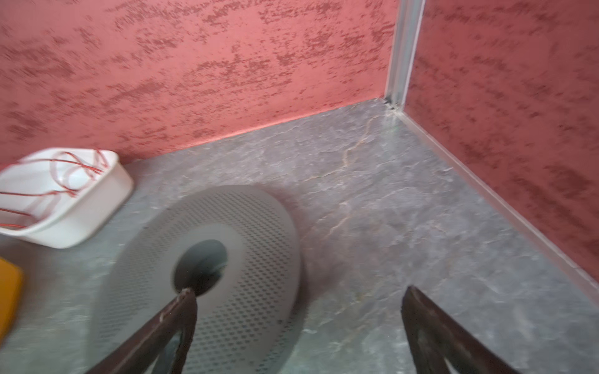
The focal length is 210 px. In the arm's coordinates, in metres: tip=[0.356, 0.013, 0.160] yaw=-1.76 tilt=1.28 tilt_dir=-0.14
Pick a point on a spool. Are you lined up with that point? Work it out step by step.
Spool: pixel (207, 258)
Going straight down, the gripper lands at: (322, 360)
Offset right in the picture ≈ -0.118 m
Offset up in the picture ≈ 0.083 m
Picture right, in the arm's axes = (cos(yaw), sin(yaw)) = (cos(-1.76), sin(-1.76)) = (-0.188, -0.982)
Picture up, in the arm's axes = (-sin(yaw), cos(yaw)) = (0.982, -0.188)
Move = offset right * picture right + offset up * picture up = -0.118 * (-0.188, -0.982) + 0.083 * (0.982, -0.188) = (0.104, 0.100) m
Goal = tip + move = (0.356, 0.013) + (0.104, 0.100) = (0.460, 0.113) m
Distance to move = sqrt(0.104^2 + 0.100^2) = 0.144 m
Lined up (within 0.02 m)? 0.144 >= 0.02, so no
